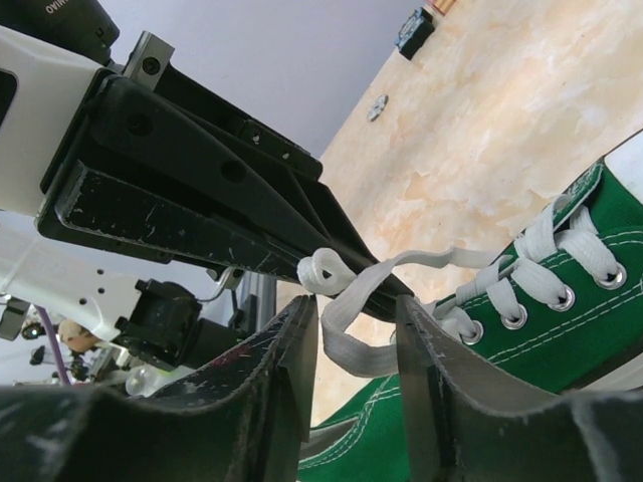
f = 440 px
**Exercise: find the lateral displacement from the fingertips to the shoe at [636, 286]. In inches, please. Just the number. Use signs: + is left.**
-3.6

